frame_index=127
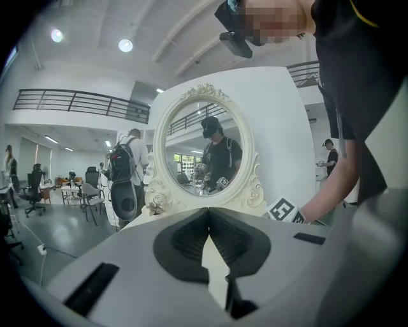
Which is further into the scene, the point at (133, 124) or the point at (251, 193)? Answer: point at (133, 124)
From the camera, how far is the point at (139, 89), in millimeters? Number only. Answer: 4773
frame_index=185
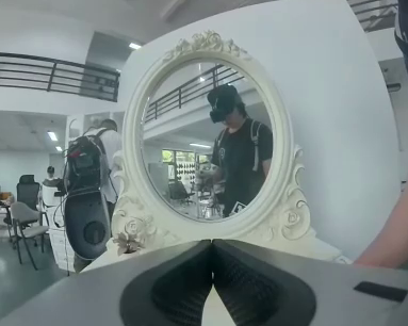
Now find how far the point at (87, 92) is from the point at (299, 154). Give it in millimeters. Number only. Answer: 6725
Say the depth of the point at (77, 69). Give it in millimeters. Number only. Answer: 4502
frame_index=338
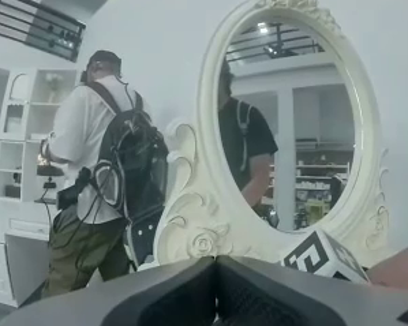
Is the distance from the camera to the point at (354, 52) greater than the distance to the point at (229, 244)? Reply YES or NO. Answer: YES.
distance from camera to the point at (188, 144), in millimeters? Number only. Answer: 614
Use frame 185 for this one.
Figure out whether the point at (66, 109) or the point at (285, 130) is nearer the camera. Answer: point at (285, 130)
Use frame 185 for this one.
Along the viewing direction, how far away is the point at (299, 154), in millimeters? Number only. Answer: 687
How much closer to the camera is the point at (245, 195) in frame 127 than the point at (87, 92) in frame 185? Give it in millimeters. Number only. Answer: 4113
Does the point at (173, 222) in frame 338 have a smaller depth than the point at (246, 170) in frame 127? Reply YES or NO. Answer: YES.
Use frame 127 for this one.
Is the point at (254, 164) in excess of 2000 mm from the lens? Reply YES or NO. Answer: NO.
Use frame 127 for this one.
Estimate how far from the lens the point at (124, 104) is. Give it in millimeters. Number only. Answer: 4173
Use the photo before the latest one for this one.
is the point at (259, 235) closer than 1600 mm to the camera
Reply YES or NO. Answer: YES.
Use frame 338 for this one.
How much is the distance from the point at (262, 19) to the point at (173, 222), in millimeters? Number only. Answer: 823
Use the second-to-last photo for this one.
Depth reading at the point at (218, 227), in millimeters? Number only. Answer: 689
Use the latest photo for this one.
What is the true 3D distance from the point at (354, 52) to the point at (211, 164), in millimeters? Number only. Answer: 830
